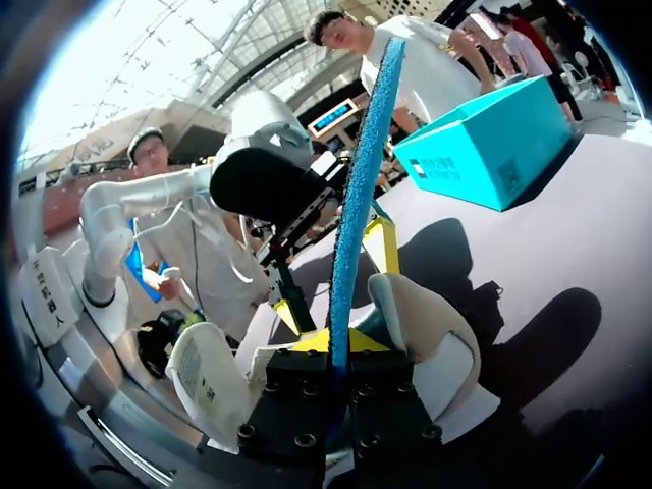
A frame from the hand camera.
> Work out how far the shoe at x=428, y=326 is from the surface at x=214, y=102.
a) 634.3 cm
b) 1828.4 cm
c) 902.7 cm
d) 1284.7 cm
a
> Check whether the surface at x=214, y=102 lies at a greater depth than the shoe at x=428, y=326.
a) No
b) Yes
b
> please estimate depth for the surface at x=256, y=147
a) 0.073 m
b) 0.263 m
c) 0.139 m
c
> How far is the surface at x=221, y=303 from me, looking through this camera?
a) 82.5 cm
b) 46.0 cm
a
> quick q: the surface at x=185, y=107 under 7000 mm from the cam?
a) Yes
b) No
a
